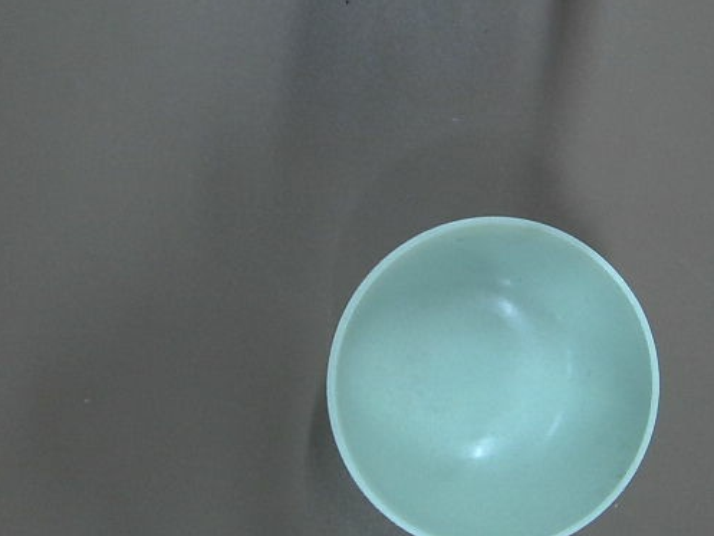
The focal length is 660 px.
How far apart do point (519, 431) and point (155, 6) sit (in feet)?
0.87

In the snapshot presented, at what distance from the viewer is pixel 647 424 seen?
0.875 feet

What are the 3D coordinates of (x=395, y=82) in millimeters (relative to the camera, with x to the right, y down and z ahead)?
(19, -90, 322)

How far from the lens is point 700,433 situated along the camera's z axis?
32.6 cm

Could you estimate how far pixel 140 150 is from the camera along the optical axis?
31.8cm

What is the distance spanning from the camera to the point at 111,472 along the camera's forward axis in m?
0.32

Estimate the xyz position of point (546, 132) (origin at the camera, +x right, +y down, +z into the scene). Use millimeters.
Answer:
(94, -67, 325)

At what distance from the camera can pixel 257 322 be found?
31.9cm

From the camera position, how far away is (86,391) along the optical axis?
1.037ft

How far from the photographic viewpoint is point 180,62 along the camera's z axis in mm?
319

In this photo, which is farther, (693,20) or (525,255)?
(693,20)

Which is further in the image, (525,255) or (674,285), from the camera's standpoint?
(674,285)

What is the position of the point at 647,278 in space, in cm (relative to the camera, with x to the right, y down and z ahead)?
(14.5, 0.5, 32.6)

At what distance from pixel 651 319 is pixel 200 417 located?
0.23 meters

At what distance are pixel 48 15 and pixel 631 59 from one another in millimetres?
283

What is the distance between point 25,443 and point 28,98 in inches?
6.33

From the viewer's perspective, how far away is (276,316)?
1.048 ft

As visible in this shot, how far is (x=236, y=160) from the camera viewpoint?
12.57 inches

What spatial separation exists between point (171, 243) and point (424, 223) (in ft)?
0.40

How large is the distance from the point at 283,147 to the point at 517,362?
153 mm
